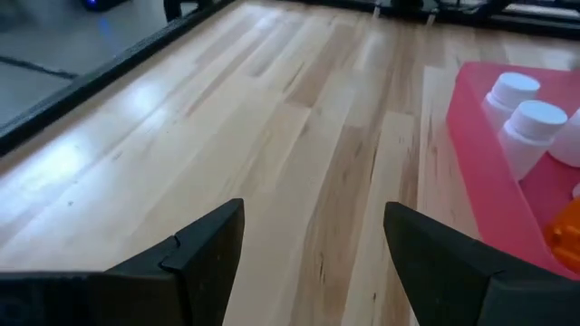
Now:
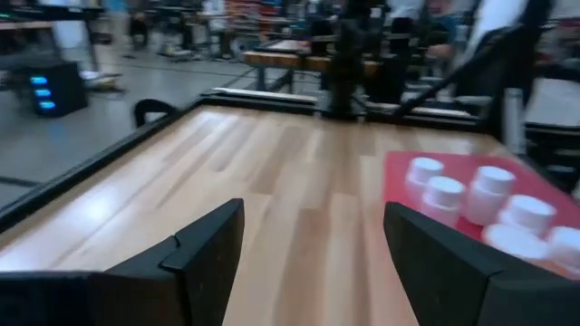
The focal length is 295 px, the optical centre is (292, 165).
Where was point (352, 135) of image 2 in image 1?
[416, 38]
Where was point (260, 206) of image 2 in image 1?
[298, 121]
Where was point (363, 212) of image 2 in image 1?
[419, 135]
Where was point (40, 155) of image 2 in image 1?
[92, 51]
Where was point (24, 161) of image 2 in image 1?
[79, 57]
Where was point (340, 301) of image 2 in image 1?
[379, 235]
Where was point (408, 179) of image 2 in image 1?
[485, 100]
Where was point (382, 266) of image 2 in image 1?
[433, 201]
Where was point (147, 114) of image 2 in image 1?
[182, 5]
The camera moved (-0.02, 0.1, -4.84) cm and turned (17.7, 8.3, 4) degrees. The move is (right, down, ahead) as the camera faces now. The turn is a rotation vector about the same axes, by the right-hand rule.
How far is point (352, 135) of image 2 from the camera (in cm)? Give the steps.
Same point in image 1: (416, 38)
Lens distortion: small
Without the rotation = (416, 38) rotated by (-17.7, -8.3, -4) degrees = (356, 134)
Shift in x = 356 − 352 = 4 px, too small to triangulate
Depth ≈ 65.2 cm
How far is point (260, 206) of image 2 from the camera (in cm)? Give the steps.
Same point in image 1: (298, 121)
Lens distortion: small
Without the rotation = (298, 121) rotated by (-17.7, -8.3, -4) degrees = (255, 214)
Shift in y = 214 − 206 = 8 px, too small to triangulate
Depth ≈ 39.9 cm
